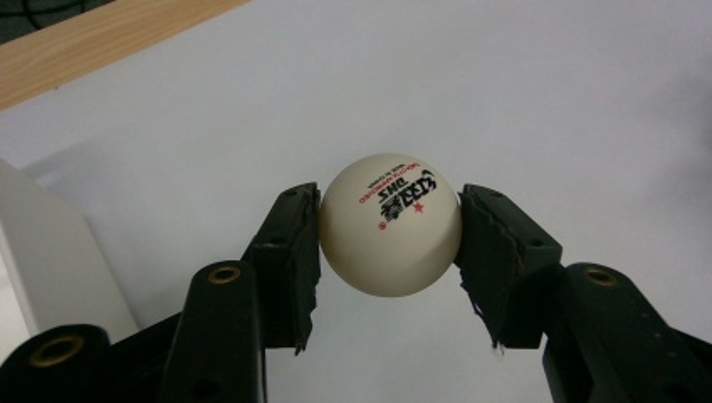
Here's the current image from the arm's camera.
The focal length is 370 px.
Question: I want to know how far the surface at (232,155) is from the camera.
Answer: 10.4 inches from the camera.

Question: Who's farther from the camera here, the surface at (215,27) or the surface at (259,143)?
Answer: the surface at (215,27)

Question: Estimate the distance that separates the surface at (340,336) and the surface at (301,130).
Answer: Best guess: 5.9 inches.

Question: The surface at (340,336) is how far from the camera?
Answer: Somewhere near 8.6 inches.

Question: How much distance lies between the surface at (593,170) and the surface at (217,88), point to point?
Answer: Somewhere around 11.7 inches.

